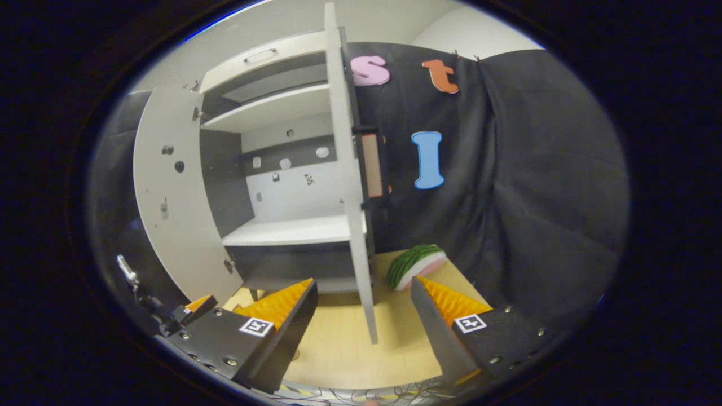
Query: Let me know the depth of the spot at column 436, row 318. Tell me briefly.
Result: Somewhere near 8.0cm.
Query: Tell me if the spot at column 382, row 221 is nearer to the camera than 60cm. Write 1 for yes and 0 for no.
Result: 0
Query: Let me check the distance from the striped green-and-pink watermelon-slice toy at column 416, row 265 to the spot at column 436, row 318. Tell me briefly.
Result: Somewhere around 56.8cm.
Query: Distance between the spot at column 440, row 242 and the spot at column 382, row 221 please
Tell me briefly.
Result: The distance is about 34.5cm.
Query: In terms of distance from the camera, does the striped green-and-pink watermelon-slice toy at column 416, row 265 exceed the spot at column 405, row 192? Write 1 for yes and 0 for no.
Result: 0
